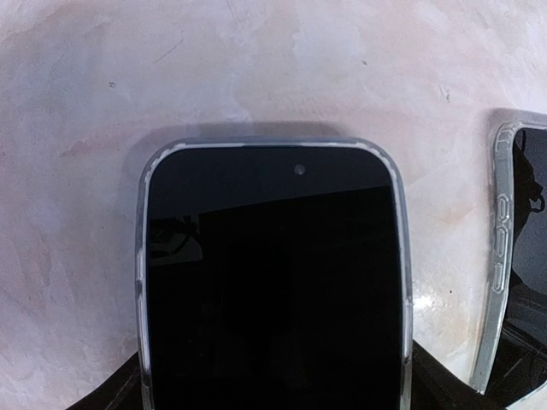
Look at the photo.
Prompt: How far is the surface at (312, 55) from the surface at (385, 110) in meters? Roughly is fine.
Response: roughly 0.03 m

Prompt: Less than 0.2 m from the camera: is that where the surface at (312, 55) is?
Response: yes

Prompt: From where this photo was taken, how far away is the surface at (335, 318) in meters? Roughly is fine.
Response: roughly 0.08 m

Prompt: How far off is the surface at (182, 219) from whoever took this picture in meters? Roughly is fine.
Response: roughly 0.08 m

